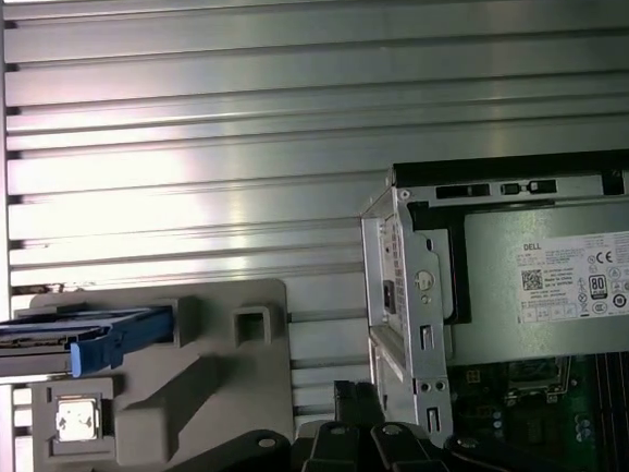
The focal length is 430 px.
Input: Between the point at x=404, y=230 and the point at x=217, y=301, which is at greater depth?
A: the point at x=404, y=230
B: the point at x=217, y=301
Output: B
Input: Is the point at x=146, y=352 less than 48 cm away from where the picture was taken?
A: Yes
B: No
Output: A
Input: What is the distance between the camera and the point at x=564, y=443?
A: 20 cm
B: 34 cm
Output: B
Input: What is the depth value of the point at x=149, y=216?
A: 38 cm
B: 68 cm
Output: A
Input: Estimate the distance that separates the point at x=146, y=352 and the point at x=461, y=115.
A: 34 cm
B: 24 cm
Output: A
